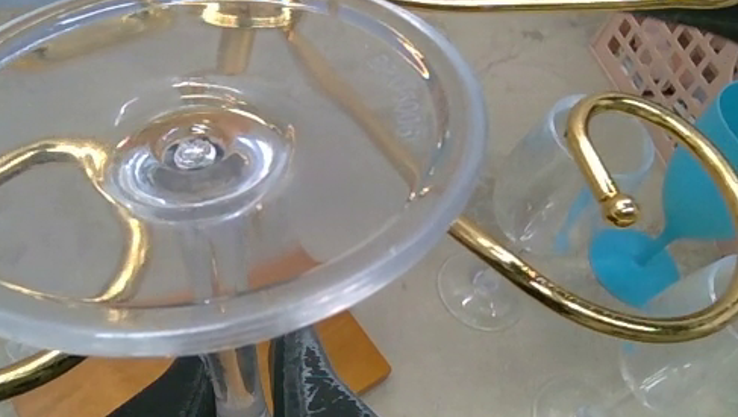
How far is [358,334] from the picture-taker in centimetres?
43.6

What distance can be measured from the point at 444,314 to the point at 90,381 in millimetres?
249

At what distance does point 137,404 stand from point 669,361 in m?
0.310

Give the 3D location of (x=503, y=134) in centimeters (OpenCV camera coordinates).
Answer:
(11.9, -6.7, 60.5)

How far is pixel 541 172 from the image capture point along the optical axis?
0.364 m

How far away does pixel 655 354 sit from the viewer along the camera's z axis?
1.142 feet

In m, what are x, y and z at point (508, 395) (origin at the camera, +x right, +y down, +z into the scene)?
(0.095, 0.129, 0.458)

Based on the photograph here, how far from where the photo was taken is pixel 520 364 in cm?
47.2

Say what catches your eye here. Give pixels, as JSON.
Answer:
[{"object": "wine glass", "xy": [178, 159]}]

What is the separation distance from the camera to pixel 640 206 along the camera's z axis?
1.915ft

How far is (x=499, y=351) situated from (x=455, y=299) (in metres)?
0.048

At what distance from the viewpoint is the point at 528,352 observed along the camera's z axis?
48.0cm

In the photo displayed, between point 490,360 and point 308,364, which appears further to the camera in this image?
point 490,360

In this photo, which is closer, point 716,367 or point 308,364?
point 308,364

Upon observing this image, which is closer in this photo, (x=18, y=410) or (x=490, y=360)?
(x=18, y=410)

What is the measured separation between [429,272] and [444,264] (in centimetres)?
1.4

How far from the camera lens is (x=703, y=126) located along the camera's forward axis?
428 mm

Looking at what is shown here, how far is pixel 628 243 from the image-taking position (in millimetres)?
553
